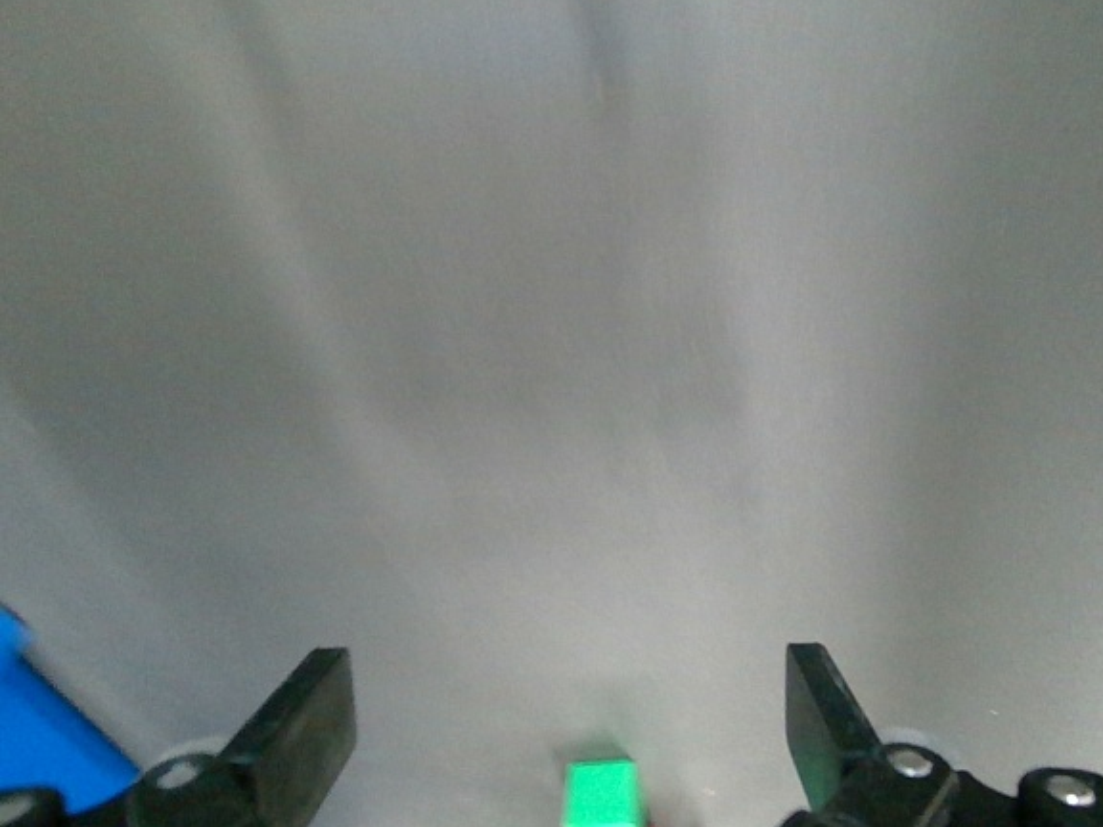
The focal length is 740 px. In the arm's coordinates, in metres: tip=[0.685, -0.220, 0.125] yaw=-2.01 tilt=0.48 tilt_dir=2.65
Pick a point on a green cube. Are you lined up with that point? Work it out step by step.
Green cube: at (602, 808)
Spot straight below the gripper: (597, 396)
Gap right in the image ≈ -0.004 m
Gap up in the image ≈ -0.235 m
Image right, in the arm's axes = (cos(yaw), sin(yaw)) = (cos(-2.01), sin(-2.01)) = (-0.425, -0.905)
Image up, in the arm's axes = (-sin(yaw), cos(yaw)) = (0.905, -0.425)
Move = gap right × image right + gap up × image up = -0.004 × (-0.425, -0.905) + (-0.235) × (0.905, -0.425) = (-0.211, 0.103) m
Target = tip + move = (0.685, -0.220) + (-0.211, 0.103) = (0.474, -0.117) m
Length of the move = √((-0.211)² + 0.103²) = 0.235 m
Lined up (within 0.02 m)? 0.235 ≥ 0.02, so no
